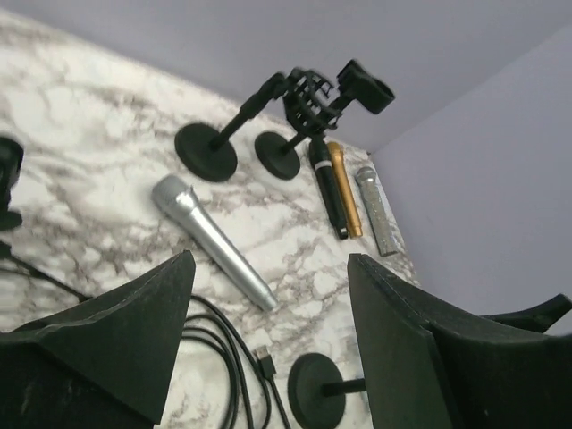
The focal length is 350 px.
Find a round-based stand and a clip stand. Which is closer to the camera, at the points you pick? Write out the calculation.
Round-based stand: at (211, 164), depth ≈ 55.0 cm
Clip stand: at (318, 391), depth ≈ 50.0 cm
Comparison: 50.0 < 55.0
Closer to the camera: clip stand
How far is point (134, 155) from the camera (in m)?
0.48
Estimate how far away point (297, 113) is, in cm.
47.0
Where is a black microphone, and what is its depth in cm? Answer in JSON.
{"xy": [318, 154], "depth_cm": 77.2}
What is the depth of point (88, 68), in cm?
48.7
